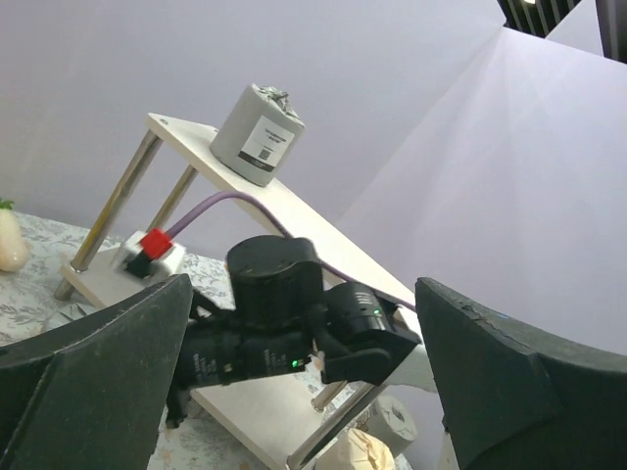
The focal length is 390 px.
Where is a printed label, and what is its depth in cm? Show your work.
Position in the image: (268, 141)
Edges: (254, 164), (278, 125)
Size in pixels = √((278 − 254)² + (164 − 125)²) = 46 px
Actual size ≈ 6.5 cm
Distance from the camera = focal length × actual size ÷ size in pixels = 390 × 6.5 ÷ 46 = 55.1 cm
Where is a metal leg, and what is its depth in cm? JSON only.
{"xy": [151, 142], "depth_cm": 53.4}
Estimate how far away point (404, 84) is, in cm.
104.6
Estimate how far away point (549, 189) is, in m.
0.864
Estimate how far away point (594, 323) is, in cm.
75.1
